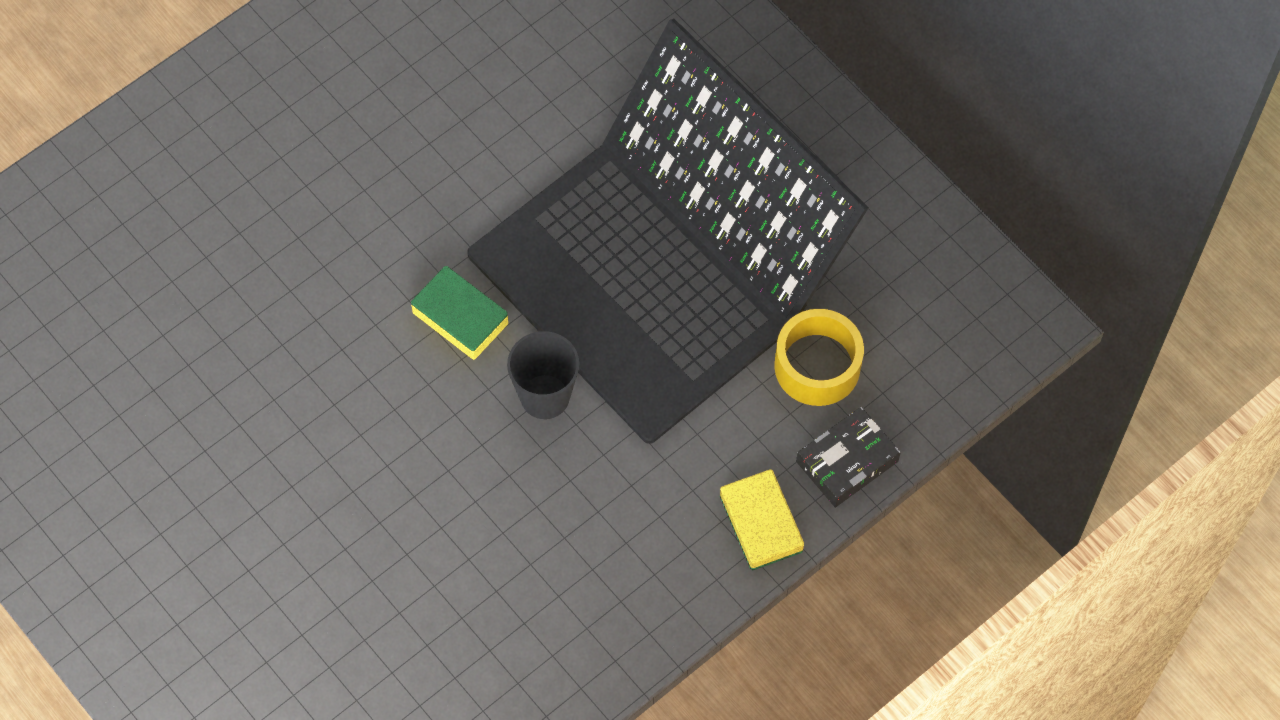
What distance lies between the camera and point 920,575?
3.94 meters

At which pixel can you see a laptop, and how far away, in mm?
(674, 240), 3136 mm

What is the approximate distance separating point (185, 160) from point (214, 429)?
0.33 meters

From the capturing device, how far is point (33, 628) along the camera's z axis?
295.8cm

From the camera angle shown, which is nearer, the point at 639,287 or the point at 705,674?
the point at 639,287

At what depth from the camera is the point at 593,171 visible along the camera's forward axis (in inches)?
124.88

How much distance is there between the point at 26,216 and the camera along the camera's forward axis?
315.6 cm

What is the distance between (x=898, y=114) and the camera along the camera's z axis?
3477mm

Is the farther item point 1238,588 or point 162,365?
point 1238,588

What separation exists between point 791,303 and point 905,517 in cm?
96.6

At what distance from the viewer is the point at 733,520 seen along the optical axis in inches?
117.72

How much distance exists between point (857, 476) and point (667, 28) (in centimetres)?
52.9

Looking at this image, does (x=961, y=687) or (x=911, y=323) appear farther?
(x=911, y=323)

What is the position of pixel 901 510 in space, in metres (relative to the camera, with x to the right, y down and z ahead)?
(0.369, 0.212, 3.983)

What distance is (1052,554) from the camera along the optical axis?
395.7cm

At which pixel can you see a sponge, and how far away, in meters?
(459,312), 3.081 meters

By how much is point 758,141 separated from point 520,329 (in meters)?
0.33

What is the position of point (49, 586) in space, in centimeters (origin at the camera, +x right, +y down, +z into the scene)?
(-62.2, 23.9, 297.7)

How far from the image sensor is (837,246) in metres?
3.01
